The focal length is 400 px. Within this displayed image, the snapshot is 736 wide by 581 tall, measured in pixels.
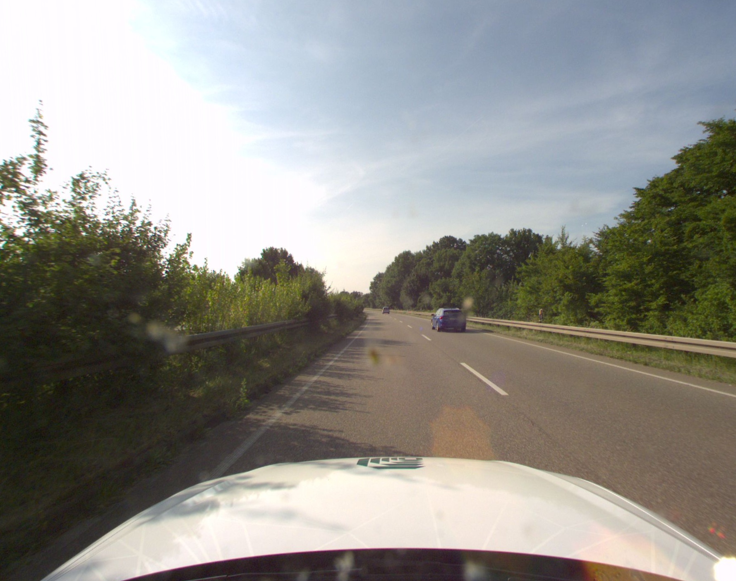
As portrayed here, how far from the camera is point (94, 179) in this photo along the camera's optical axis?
4423 mm

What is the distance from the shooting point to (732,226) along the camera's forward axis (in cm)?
1141

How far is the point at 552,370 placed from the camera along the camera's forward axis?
911 cm

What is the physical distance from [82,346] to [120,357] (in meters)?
1.83

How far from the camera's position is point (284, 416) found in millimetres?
5689

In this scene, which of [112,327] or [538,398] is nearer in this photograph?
[112,327]

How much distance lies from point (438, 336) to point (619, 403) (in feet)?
46.8

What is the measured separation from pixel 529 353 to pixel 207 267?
9.52 meters

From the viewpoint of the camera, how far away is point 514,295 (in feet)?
129

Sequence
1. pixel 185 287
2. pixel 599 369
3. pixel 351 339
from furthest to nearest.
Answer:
pixel 351 339 > pixel 599 369 > pixel 185 287

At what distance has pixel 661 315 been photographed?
46.9 feet

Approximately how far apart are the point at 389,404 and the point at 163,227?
4.27 m

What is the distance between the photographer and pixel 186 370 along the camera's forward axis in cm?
694

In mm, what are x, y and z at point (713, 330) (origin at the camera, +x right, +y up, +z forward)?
(9603, -1114, 10729)

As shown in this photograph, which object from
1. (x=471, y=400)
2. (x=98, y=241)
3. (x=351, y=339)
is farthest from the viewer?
(x=351, y=339)

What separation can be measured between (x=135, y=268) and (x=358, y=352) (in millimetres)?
9562

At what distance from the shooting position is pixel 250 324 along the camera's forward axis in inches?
438

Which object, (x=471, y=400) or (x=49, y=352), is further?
(x=471, y=400)

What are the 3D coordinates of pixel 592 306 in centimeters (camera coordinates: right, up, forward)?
(1064, -76, 1853)

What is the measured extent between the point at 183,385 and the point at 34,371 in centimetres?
255

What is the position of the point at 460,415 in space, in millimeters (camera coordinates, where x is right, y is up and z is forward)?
(1290, -1714, 5440)

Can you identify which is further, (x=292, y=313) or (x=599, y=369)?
(x=292, y=313)

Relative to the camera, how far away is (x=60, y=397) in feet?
15.0
